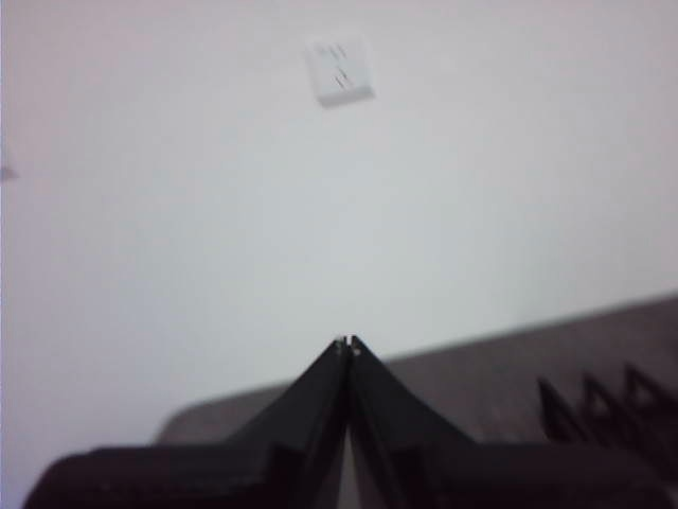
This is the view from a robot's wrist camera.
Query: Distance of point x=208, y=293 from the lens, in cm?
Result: Maybe 83.3 centimetres.
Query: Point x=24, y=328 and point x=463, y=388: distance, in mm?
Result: 738 millimetres or so.
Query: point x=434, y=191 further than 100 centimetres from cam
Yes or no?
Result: No.
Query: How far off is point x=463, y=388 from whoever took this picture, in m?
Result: 0.744 metres.
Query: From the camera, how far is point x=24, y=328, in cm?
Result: I'd say 82.4 centimetres.
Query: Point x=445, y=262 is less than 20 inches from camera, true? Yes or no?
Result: No.
